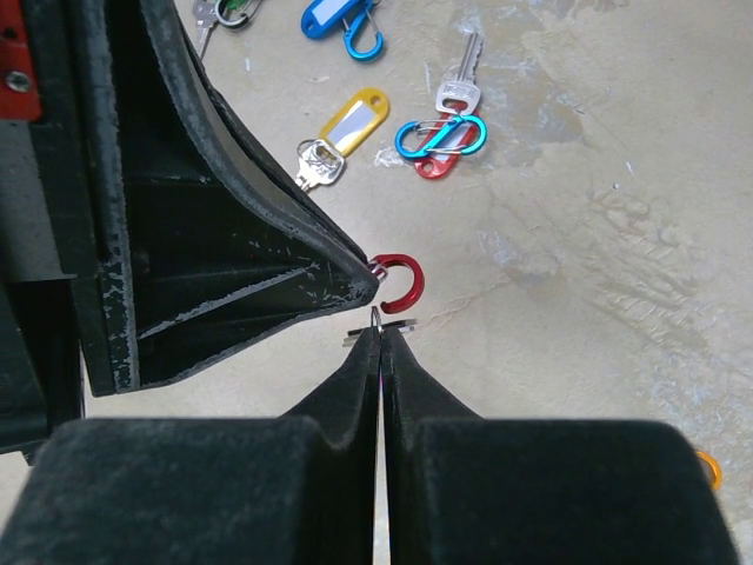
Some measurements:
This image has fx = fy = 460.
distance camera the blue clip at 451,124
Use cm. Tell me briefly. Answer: The distance between the lens and the blue clip at 451,124 is 26 centimeters.
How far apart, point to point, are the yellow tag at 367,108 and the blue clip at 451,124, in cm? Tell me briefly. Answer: Between the yellow tag at 367,108 and the blue clip at 451,124, the distance is 5 centimeters.
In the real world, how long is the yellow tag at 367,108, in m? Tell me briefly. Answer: The maximum extent of the yellow tag at 367,108 is roughly 0.04 meters.
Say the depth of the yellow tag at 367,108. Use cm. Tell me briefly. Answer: In camera coordinates, the yellow tag at 367,108 has a depth of 27 centimeters.
